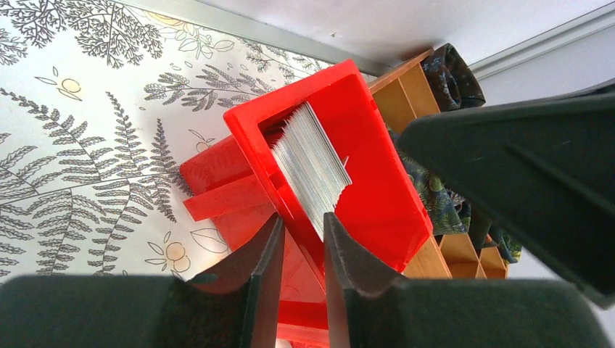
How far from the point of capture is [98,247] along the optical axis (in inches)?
5.80

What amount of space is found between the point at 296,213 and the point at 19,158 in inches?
4.84

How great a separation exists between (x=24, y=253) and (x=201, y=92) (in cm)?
12.8

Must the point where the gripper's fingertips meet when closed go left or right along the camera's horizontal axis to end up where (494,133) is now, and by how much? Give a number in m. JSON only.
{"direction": "right", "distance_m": 0.066}

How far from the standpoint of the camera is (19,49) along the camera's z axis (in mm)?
143

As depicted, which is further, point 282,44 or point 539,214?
point 282,44

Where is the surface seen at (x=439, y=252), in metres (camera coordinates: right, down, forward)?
(0.129, 0.075, 0.307)

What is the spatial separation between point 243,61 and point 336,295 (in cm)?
21.5

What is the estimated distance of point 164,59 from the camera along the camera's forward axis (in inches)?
7.66

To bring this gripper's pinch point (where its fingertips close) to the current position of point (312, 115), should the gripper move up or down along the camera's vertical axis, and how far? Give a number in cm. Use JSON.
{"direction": "up", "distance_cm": 5.2}

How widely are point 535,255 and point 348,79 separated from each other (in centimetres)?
14.5

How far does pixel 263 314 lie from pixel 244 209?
3.71 inches

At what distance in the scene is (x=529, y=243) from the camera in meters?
0.102

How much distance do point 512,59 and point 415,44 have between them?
9.43 inches

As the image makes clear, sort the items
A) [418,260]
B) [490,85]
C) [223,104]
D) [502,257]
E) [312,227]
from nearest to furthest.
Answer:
[312,227]
[223,104]
[418,260]
[502,257]
[490,85]

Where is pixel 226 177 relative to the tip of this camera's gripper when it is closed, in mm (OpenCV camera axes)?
(-39, -18, 8)

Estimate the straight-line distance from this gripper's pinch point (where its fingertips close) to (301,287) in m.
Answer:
0.038

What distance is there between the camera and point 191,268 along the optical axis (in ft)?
0.581

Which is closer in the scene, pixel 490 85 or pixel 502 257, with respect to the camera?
pixel 502 257

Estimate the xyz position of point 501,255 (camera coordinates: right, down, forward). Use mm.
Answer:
(284, 116, 456)

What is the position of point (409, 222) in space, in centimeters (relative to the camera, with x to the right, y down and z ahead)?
(7.6, 3.5, 23.6)

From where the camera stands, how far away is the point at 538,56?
520 mm

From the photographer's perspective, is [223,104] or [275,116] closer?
[275,116]

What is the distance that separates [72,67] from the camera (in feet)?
0.513

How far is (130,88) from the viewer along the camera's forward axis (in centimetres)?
17.5

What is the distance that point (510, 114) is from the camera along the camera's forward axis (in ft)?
0.339

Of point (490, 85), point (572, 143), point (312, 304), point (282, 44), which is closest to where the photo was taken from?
point (572, 143)
